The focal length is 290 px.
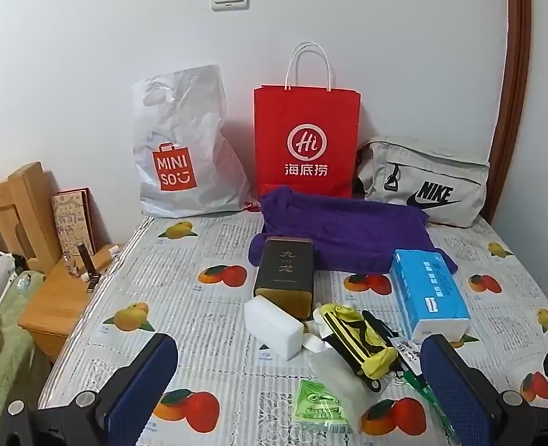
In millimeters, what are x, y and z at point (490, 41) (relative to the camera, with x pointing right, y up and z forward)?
(599, 557, 543)

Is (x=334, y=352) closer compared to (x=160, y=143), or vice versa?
(x=334, y=352)

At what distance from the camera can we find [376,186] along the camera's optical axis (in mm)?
654

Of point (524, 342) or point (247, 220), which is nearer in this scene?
point (524, 342)

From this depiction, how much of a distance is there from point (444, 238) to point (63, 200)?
109.8 cm

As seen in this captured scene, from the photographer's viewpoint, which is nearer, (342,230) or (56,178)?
(342,230)

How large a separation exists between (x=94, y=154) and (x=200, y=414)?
777 mm

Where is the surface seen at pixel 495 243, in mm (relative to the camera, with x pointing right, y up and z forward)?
(552, -36, 572)

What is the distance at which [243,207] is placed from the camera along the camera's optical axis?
674 mm

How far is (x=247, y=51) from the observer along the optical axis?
2.035 ft

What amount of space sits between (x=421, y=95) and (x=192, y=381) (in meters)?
0.81

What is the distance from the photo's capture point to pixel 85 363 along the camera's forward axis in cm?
31.4

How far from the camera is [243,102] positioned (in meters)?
0.69

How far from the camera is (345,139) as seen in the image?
614 mm

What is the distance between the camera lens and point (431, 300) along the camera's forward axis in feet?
1.14

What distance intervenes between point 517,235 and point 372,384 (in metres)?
0.73

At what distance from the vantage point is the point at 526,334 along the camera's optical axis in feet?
1.08

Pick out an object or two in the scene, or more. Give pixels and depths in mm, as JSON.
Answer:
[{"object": "purple towel", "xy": [347, 227], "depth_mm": 606}]
